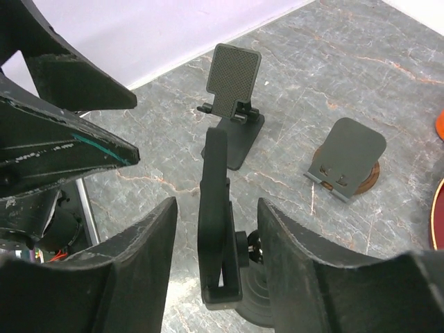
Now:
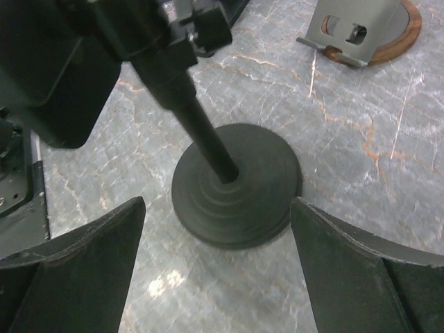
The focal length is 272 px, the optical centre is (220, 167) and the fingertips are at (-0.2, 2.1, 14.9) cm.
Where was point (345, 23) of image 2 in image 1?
[336, 171]
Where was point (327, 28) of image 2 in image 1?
[323, 169]
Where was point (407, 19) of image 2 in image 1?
[372, 167]
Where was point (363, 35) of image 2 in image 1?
[347, 182]
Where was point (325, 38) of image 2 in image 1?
[321, 175]
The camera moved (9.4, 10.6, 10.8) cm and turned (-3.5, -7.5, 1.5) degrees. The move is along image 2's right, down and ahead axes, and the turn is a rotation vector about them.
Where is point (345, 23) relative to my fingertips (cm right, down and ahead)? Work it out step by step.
Match in image 1: (336, 171)
Lens distortion: small
Corrected for the turn = (336, 171) rotated by (3.5, 7.5, -1.5) degrees = (381, 150)
Shift in y = 150 - 23 = 127 px
Pixels from centre = 150 - 167 = -17 px
Depth = (focal length · move down - pixels from centre · move ahead) / shift = (272 · 10.6 - (-17) · 10.8) / 127 = (2883.2 - (-183.6)) / 127 = 3066.8 / 127 = 24.1 cm
Right of the camera ≈ 11.2 cm
Down from the camera ≈ -12.9 cm
From the fingertips = (right, down, depth) - fingertips = (11.2, -12.9, 24.1) - (-0.2, 2.1, 14.9) = (11.4, -15.0, 9.2) cm
Between the fingers? no
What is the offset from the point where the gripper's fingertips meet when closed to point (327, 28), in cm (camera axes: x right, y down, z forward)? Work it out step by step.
Match in image 1: (323, 169)
Lens distortion: small
Corrected for the turn = (323, 169) rotated by (3.5, 7.5, -1.5) degrees = (366, 149)
Shift in y = 149 - 28 = 121 px
Pixels from centre = 149 - 167 = -18 px
Depth = (focal length · move down - pixels from centre · move ahead) / shift = (272 · 10.6 - (-18) · 10.8) / 121 = (2883.2 - (-194.4)) / 121 = 3077.6 / 121 = 25.4 cm
Right of the camera = (x - centre x) · depth / focal length = (327 - 220) · 25.4 / 272 = 10.0 cm
Down from the camera = (y - centre y) · depth / focal length = (28 - 167) · 25.4 / 272 = -13.0 cm
From the fingertips = (right, down, depth) - fingertips = (10.0, -13.0, 25.4) - (-0.2, 2.1, 14.9) = (10.2, -15.1, 10.5) cm
Between the fingers? no
